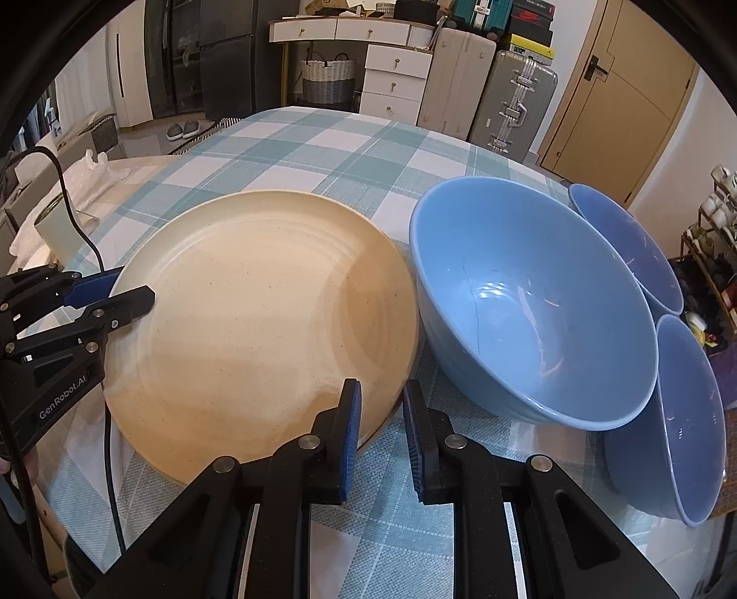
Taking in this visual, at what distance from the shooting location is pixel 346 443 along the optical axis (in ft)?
0.25

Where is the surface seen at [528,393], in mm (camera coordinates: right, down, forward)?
(104, 54, 178)

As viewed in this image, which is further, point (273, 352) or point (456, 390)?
point (456, 390)

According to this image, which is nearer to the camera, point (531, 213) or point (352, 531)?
point (352, 531)

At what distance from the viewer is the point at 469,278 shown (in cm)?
21.2

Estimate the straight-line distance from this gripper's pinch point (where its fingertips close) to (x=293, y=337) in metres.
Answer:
0.07

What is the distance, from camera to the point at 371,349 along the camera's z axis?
0.537 feet

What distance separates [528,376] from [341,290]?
0.15 meters

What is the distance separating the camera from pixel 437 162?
0.38 meters

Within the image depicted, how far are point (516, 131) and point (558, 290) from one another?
1717 mm

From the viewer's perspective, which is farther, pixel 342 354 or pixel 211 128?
pixel 211 128

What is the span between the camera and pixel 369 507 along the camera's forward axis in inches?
5.57

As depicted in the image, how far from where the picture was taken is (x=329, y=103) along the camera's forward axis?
1534mm

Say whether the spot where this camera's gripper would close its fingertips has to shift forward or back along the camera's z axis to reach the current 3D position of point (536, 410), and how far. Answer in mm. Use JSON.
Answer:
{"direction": "back", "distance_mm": 40}

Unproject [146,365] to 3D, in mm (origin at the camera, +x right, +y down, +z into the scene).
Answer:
(-162, 32, 141)

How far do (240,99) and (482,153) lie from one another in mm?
2188

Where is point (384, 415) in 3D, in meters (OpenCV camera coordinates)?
(0.001, 0.046, 0.129)

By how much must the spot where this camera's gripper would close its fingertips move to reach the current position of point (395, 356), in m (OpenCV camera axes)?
(0.006, -0.016, 0.023)

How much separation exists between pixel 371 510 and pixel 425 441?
0.345ft

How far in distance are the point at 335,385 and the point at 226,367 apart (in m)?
0.07

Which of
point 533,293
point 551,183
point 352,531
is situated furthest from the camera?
point 551,183

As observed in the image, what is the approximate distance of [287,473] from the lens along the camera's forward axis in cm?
6.0

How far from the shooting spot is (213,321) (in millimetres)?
167

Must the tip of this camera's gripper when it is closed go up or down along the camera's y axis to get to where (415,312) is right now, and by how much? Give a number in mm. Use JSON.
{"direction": "up", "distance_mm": 40}

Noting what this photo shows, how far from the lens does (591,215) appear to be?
26.6cm

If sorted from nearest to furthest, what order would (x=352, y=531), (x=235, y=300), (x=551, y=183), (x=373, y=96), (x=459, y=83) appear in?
(x=352, y=531), (x=235, y=300), (x=551, y=183), (x=459, y=83), (x=373, y=96)

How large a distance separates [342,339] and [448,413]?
0.283 ft
